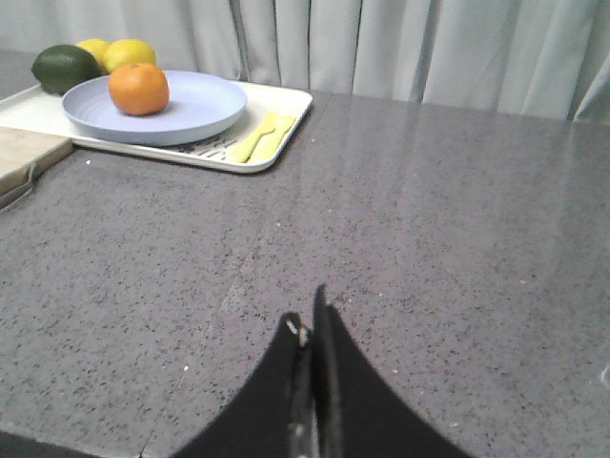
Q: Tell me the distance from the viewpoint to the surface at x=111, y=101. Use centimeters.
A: 62.9 centimetres
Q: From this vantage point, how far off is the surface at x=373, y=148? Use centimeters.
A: 59.4 centimetres
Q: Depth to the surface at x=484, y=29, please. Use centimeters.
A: 67.9 centimetres
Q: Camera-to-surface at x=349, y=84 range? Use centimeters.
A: 76.4 centimetres
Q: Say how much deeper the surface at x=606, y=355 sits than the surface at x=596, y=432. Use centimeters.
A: 5.1 centimetres
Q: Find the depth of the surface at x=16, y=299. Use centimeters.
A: 33.7 centimetres
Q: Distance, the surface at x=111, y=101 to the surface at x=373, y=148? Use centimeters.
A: 35.1 centimetres
